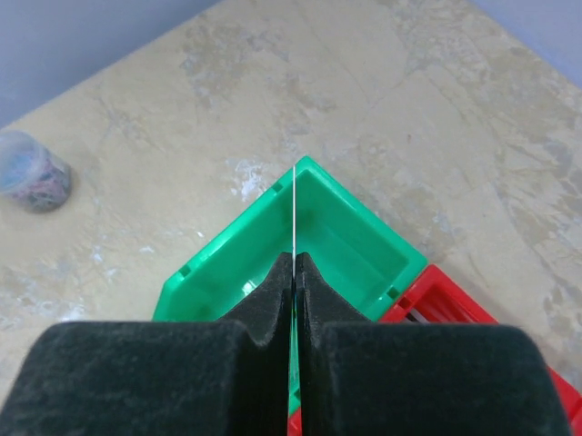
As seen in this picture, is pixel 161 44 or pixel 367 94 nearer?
pixel 367 94

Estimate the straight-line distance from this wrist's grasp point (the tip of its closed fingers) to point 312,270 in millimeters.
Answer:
31

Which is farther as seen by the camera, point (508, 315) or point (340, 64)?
point (340, 64)

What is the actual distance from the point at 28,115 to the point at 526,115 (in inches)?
21.09

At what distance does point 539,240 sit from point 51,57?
0.54 metres

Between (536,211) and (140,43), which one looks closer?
(536,211)

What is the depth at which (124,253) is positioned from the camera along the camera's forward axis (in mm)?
334

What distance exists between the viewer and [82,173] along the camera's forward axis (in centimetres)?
36.2

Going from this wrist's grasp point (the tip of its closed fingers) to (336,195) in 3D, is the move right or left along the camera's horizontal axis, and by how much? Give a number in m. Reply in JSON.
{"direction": "right", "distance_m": 0.029}

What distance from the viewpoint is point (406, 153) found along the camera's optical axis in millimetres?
360

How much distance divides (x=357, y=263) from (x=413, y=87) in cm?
20.7

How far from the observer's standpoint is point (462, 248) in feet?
1.08

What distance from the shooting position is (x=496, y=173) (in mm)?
351

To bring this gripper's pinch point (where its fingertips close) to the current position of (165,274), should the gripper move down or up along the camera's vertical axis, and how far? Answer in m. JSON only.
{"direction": "down", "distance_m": 0.032}

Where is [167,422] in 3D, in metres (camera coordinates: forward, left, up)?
(0.029, 0.011, -0.016)

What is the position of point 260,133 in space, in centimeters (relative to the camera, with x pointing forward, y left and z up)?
(37.1, 3.8, 9.3)

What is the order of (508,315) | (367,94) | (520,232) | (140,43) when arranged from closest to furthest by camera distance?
(508,315) → (520,232) → (367,94) → (140,43)

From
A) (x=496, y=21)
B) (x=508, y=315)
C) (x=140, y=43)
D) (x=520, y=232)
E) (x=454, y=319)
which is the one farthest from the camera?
(x=140, y=43)

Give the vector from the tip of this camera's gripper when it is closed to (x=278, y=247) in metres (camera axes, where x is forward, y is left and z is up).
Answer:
(0.169, 0.015, -0.006)

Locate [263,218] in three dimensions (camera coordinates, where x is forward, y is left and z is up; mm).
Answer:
(262, 25, 3)

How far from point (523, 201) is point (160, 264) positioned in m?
0.35

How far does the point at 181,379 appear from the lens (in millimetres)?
31

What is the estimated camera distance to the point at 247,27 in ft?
1.37

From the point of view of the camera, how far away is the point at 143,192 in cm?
35.4

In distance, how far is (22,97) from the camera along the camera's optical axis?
1.310 ft

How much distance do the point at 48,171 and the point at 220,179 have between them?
0.508 ft

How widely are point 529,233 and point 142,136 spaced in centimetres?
39.6
